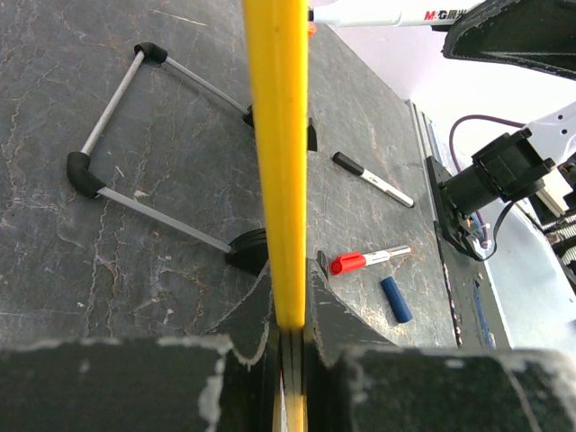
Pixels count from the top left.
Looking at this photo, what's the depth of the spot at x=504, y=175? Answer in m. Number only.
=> 0.513
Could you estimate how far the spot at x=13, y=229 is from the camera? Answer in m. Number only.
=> 0.173
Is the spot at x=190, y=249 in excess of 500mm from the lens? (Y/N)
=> N
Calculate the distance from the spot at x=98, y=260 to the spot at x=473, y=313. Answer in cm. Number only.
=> 41.8
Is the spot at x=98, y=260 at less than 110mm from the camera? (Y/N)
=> N
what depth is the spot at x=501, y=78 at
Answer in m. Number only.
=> 0.761
